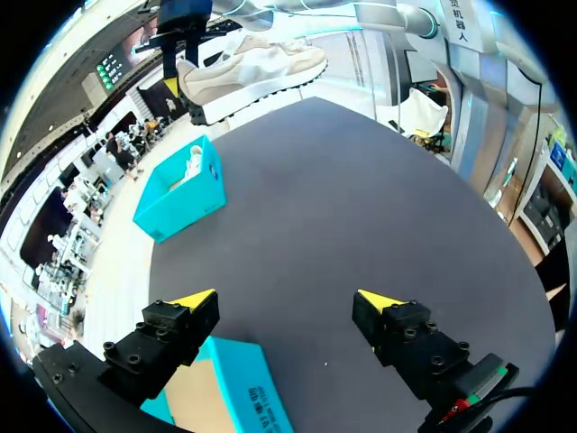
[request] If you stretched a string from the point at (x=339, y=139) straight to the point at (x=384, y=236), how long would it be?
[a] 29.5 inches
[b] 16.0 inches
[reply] [b]
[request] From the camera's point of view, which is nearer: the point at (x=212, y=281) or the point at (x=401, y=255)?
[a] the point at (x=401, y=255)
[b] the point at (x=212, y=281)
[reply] [a]
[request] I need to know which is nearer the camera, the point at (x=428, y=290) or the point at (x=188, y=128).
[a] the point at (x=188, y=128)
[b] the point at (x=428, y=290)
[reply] [b]
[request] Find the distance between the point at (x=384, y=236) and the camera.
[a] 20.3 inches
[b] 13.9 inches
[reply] [b]
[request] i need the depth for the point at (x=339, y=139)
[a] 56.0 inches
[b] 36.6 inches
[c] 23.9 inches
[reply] [c]
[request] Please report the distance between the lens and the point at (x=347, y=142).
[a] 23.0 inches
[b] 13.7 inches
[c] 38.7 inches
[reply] [a]
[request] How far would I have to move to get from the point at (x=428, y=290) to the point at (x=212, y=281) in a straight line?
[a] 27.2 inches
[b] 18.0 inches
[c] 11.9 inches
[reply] [b]
